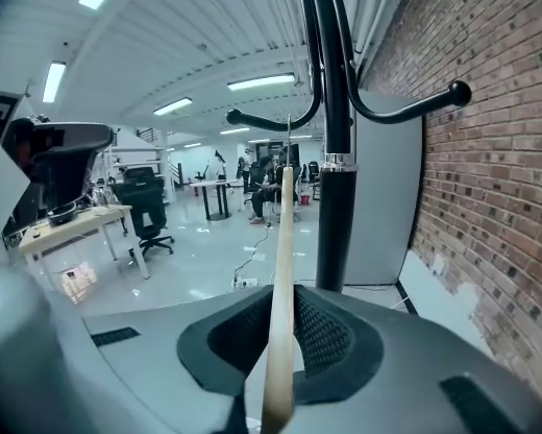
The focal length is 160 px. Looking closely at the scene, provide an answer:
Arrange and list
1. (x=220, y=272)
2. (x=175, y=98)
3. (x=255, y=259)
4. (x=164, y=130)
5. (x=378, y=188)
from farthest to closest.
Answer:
(x=164, y=130), (x=175, y=98), (x=255, y=259), (x=220, y=272), (x=378, y=188)

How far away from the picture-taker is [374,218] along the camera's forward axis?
0.978 metres

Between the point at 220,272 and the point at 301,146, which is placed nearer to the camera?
the point at 220,272

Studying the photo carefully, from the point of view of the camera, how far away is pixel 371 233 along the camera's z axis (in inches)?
40.04

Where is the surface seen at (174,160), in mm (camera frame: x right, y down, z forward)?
(-3157, -1776, 4549)

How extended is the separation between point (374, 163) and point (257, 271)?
141.1 centimetres

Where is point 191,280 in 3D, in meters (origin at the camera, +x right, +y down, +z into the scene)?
(-0.795, 0.631, 1.461)

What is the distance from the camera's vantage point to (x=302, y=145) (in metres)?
4.514

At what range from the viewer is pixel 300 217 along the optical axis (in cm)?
309.5

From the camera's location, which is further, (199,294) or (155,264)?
(155,264)

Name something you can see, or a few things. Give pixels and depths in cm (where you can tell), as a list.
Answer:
- hanger (281, 280)
- pole (331, 145): 16.5 cm

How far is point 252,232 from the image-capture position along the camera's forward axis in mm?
2552

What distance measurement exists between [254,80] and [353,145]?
2.458 metres

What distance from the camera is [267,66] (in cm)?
207.7

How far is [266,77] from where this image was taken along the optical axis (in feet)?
6.898

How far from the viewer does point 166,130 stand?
4.032 metres

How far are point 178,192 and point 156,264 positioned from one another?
3670 mm

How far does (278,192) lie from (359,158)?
1958mm
